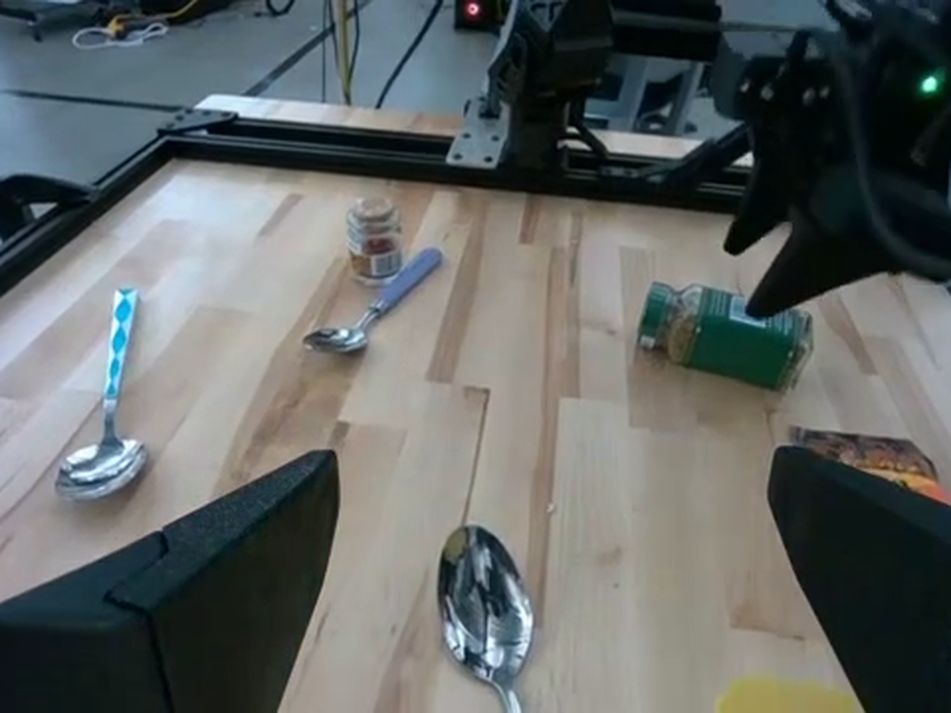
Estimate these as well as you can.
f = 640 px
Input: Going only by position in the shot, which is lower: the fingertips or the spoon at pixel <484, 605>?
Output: The spoon at pixel <484, 605>
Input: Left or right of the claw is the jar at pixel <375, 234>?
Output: Left
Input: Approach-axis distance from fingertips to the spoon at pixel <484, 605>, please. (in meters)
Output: 0.129 meters
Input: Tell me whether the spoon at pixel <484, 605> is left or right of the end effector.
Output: Left
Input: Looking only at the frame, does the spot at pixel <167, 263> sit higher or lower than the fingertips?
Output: Higher
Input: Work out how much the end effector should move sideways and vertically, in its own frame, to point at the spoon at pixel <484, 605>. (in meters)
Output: Left: 0.016 meters, down: 0.138 meters
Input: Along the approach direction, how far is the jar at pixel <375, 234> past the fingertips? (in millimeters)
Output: 379 millimeters
